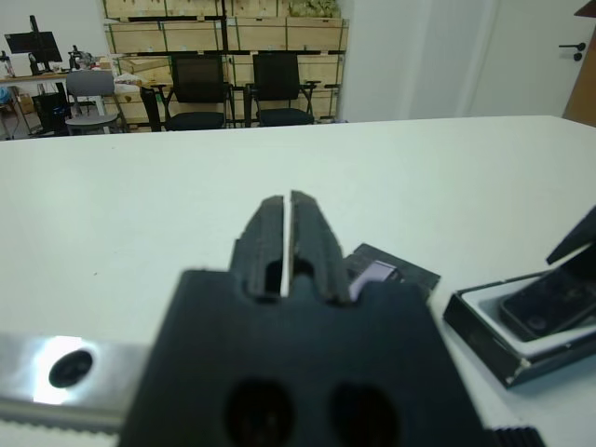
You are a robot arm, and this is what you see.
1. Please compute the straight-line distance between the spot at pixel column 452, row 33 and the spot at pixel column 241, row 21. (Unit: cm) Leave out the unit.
183.7
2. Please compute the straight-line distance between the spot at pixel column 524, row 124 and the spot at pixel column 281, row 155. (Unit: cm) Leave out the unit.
64.2
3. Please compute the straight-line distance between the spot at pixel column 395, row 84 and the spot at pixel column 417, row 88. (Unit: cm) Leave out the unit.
21.8
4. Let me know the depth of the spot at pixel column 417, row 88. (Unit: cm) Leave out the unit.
257.6
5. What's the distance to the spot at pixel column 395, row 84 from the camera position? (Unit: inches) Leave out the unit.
100.9
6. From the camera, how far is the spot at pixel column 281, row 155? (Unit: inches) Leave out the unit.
18.5
